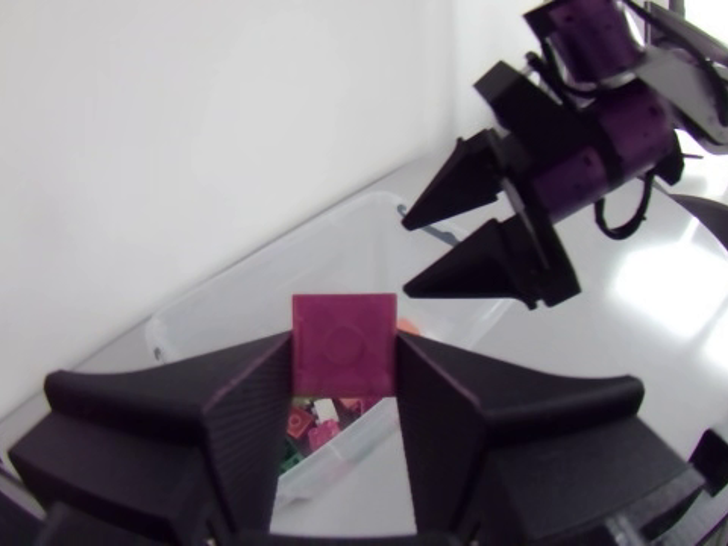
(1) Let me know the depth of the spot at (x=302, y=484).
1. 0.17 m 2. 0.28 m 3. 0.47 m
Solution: 1
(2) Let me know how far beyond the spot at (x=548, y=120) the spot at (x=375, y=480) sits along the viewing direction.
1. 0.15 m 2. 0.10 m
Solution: 1
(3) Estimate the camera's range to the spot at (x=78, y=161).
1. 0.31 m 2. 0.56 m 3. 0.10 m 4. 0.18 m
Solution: 1
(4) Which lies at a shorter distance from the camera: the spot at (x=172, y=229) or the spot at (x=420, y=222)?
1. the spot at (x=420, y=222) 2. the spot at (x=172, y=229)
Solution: 1
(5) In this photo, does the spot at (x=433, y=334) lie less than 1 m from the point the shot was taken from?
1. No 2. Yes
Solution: 2
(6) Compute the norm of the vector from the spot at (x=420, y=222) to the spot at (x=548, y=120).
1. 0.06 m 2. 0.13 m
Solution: 2
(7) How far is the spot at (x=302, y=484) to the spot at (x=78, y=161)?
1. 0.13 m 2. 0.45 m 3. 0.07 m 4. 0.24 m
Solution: 2
